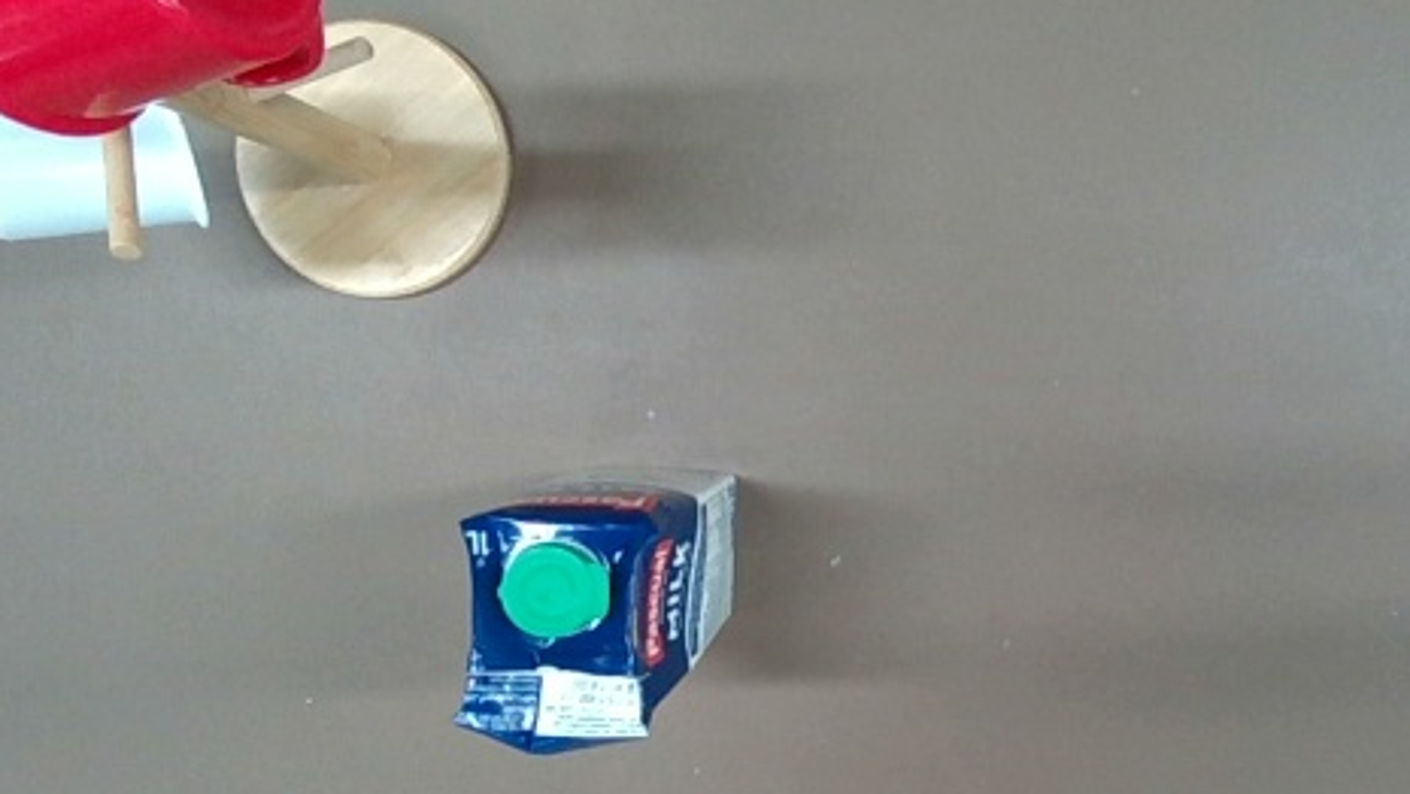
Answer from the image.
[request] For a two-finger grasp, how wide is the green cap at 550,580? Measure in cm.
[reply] ~3.5 cm
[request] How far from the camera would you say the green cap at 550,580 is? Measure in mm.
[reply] ~383 mm
